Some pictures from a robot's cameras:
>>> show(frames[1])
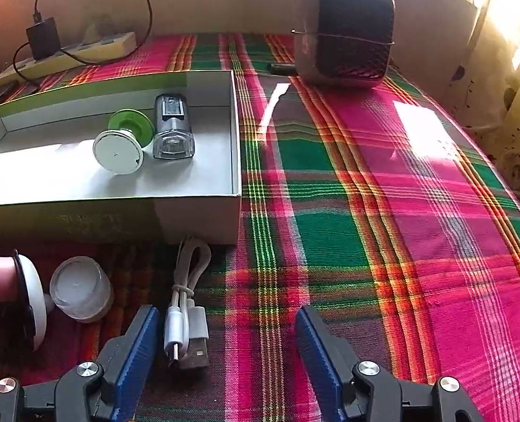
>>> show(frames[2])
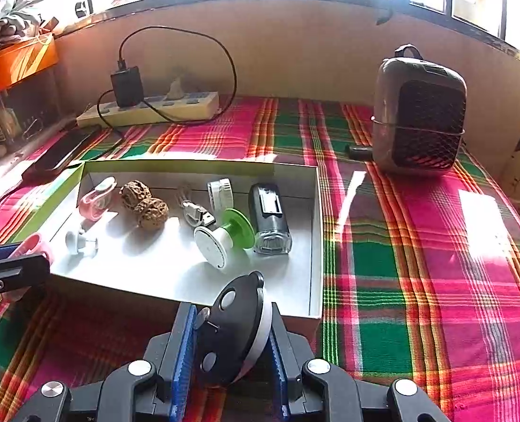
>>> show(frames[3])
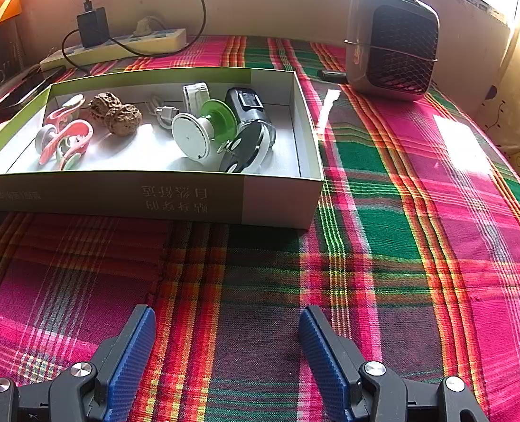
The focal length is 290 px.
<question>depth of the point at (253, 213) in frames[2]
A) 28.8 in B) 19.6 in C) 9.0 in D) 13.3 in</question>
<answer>C)</answer>
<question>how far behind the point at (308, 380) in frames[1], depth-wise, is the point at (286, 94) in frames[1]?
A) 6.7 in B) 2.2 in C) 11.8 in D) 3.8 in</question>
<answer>A)</answer>
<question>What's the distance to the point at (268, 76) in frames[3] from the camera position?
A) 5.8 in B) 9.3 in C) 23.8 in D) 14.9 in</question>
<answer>B)</answer>
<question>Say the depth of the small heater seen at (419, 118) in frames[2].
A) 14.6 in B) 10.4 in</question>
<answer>B)</answer>
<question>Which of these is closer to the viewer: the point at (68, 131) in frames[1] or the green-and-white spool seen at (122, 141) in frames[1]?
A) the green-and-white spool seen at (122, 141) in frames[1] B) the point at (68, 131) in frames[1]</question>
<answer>A)</answer>
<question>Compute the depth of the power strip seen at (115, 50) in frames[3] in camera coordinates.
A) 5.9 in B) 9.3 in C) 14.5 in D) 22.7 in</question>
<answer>C)</answer>
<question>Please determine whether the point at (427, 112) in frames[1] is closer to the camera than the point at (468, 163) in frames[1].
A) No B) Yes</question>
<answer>A)</answer>
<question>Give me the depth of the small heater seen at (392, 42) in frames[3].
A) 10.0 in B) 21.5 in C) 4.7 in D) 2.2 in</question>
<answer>A)</answer>
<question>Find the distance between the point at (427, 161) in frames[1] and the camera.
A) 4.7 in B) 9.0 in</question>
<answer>B)</answer>
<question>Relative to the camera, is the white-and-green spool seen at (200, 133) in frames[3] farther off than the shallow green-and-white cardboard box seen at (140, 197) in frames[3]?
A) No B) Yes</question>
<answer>B)</answer>
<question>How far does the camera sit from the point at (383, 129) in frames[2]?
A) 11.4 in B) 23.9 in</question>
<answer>A)</answer>
